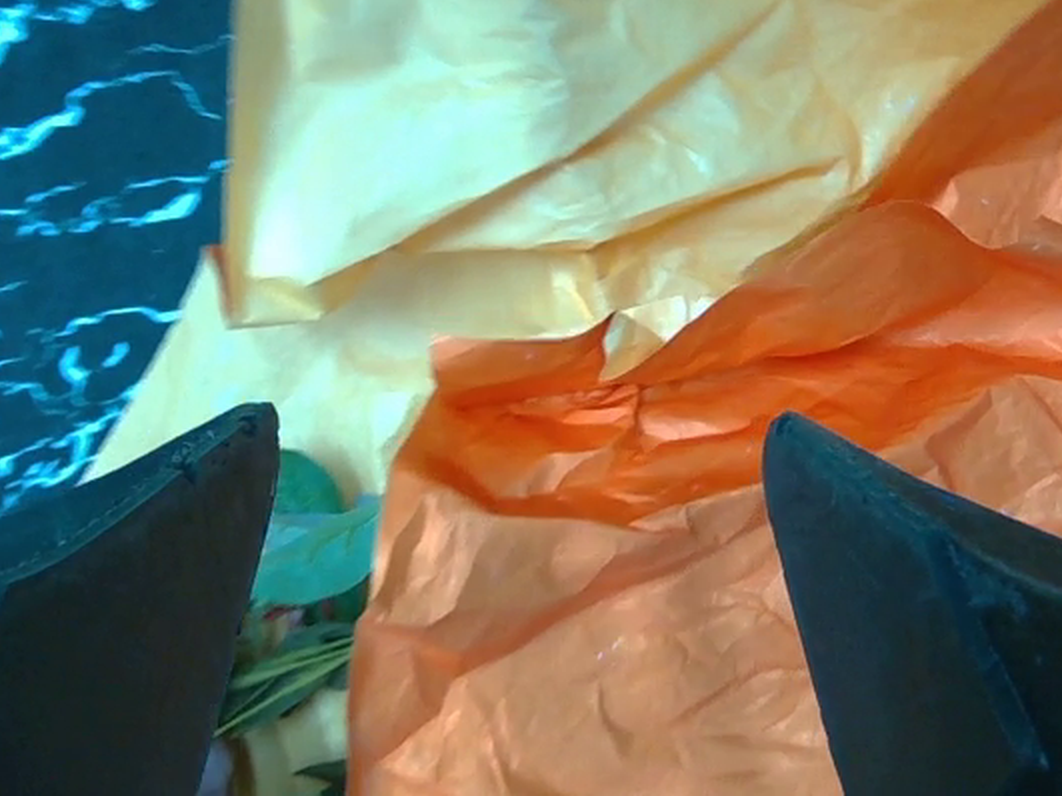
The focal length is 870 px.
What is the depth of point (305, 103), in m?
0.24
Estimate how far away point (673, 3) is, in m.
0.23
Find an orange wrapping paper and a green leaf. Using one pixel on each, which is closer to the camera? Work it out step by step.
Orange wrapping paper: at (1061, 325), depth ≈ 26.0 cm
Green leaf: at (313, 567), depth ≈ 29.8 cm
Comparison: 26.0 < 29.8
Closer: orange wrapping paper
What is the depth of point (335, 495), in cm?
31.9
